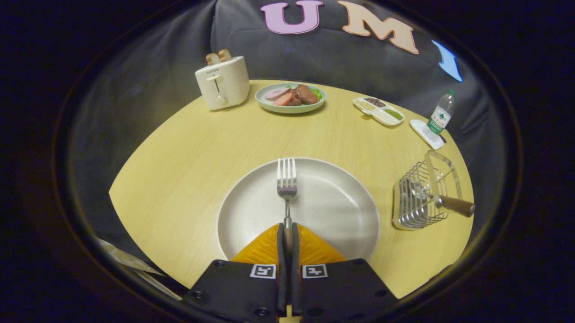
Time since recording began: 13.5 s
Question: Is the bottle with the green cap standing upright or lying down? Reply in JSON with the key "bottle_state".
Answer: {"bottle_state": "upright"}

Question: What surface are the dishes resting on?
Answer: A light wood-coloured tabletop

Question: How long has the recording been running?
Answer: The recording has been running for 13.5 seconds.

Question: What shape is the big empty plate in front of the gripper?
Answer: Round

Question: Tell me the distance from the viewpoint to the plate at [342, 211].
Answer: Around 195 millimetres.

